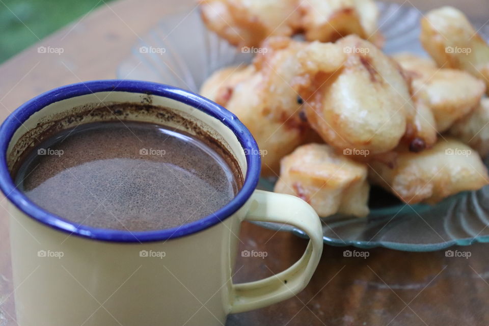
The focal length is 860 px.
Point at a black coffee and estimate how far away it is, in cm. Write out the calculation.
Pixel: (127, 177)
Edges: (17, 172), (236, 182)
Apparent size = sqrt((236 - 17)**2 + (182 - 172)**2) = 219 px
Real size ~ 6.9 cm
Distance from the camera = focal length * real size / apparent size = 860 * 6.9 / 219 = 27.1 cm
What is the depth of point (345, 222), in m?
0.334
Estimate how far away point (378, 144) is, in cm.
32.9
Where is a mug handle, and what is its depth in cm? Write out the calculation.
Pixel: (294, 272)
Edges: (264, 306), (296, 197)
Apparent size = sqrt((296 - 264)**2 + (306 - 197)**2) = 114 px
Real size ~ 3.6 cm
Distance from the camera = focal length * real size / apparent size = 860 * 3.6 / 114 = 27.2 cm
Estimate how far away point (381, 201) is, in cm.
35.7
